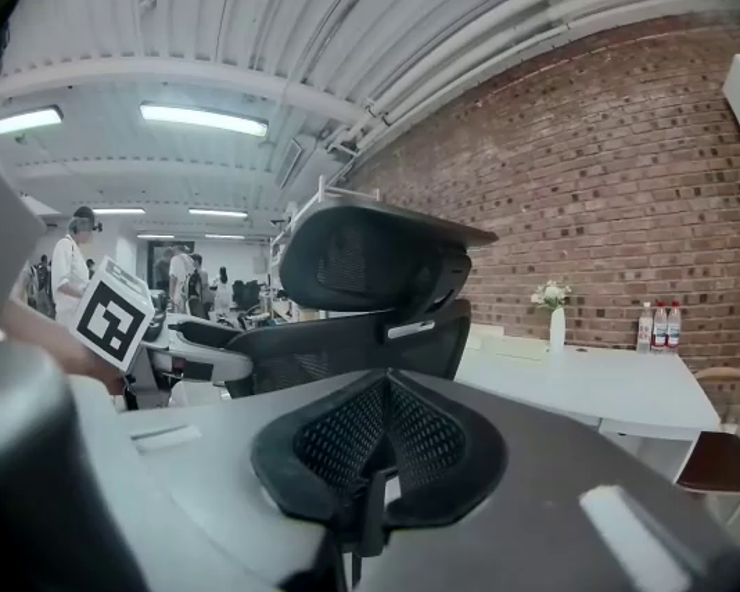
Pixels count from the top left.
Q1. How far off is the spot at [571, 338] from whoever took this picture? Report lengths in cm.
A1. 82.0 centimetres

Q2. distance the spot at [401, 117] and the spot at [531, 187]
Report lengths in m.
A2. 1.262 metres

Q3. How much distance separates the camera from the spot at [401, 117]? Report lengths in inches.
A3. 55.6 inches

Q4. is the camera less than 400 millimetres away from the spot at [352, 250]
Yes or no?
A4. yes

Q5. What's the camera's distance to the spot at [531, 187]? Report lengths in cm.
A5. 89.8 centimetres

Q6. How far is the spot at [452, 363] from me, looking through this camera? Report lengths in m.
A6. 0.472 metres

